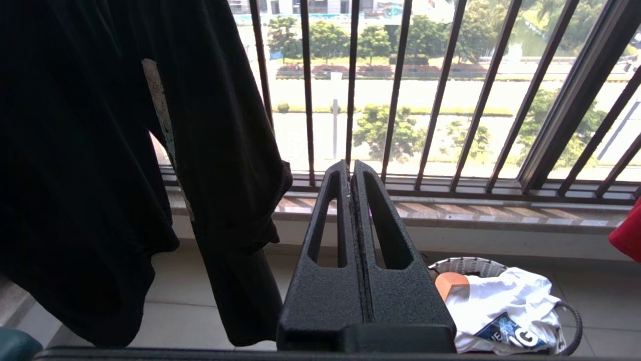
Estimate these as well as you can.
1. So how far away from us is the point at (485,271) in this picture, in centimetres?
Its depth is about 95 centimetres.
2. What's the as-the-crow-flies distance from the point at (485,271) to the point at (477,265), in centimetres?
Best guess: 3 centimetres.
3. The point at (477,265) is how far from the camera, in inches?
The point at (477,265) sits about 38 inches away.
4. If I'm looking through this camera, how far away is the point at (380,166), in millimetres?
1618 millimetres, roughly.
